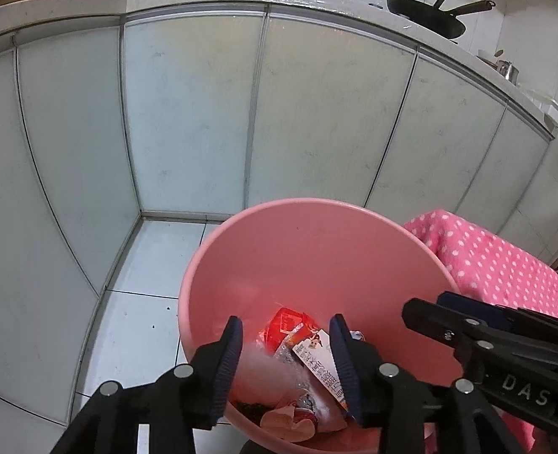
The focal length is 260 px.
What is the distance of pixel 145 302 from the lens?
2.085ft

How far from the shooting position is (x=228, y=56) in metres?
0.539

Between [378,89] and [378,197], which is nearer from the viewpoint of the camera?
[378,89]

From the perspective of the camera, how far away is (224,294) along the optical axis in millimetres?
224

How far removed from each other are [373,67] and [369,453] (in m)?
0.733

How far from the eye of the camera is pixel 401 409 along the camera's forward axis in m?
0.052

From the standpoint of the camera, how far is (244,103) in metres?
0.625

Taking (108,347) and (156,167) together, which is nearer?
(108,347)

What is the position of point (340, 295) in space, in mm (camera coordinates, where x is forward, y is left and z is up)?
(299, -74, -81)

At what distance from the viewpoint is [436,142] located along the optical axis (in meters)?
0.679

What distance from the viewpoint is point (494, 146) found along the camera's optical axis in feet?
2.136

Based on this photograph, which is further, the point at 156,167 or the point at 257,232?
the point at 156,167

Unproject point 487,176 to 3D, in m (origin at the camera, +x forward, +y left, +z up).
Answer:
(0.735, -0.776, 0.219)

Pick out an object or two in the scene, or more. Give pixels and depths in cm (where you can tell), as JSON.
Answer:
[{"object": "crumpled clear plastic bag", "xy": [262, 365]}, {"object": "pink bin", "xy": [247, 220], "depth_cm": 22.0}]

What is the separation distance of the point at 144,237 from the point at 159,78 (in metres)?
0.517

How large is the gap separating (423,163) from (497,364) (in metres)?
0.824

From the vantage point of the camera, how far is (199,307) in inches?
6.59
